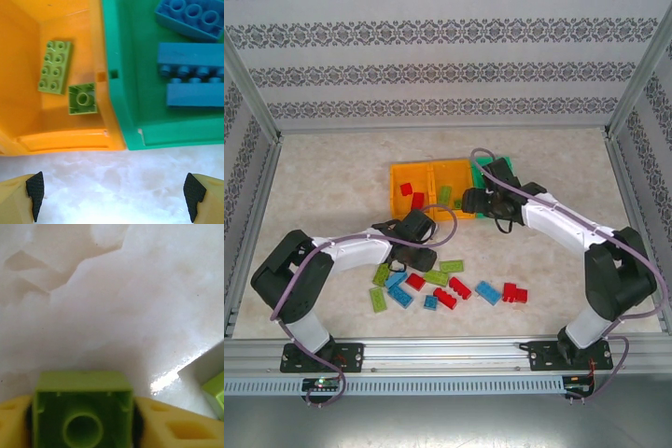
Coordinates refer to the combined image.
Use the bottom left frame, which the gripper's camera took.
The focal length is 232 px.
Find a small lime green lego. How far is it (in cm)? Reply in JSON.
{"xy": [81, 412], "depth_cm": 7.6}
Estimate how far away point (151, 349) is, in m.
0.10
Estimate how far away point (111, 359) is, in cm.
9.7
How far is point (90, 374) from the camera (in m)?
0.09
